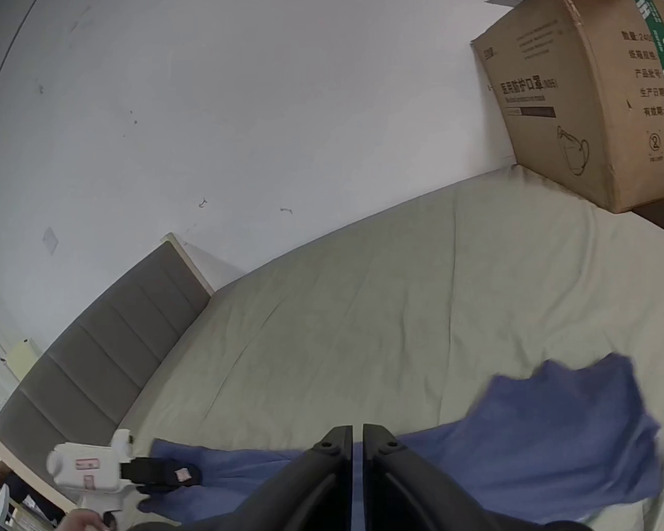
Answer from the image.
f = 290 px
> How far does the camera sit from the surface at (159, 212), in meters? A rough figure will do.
Close to 1.27 meters.
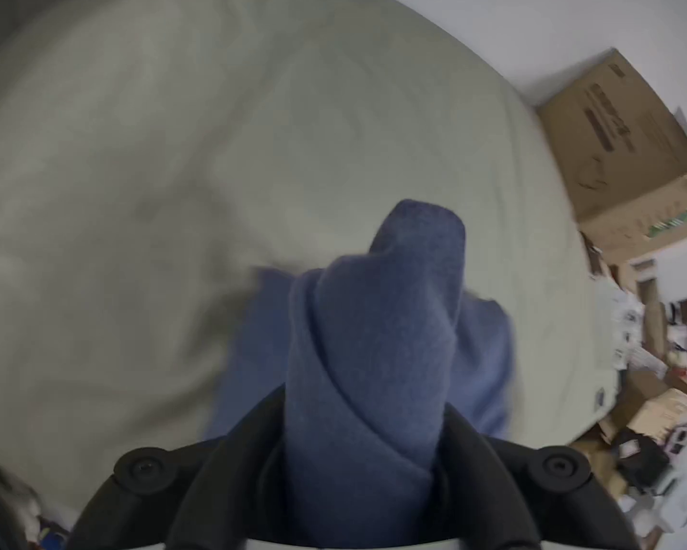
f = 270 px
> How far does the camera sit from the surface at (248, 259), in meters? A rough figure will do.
Close to 0.20 meters.
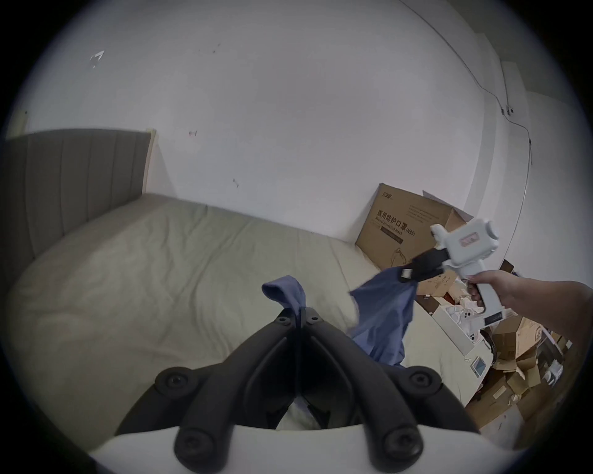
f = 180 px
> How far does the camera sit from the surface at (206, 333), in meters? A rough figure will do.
Close to 0.29 meters.
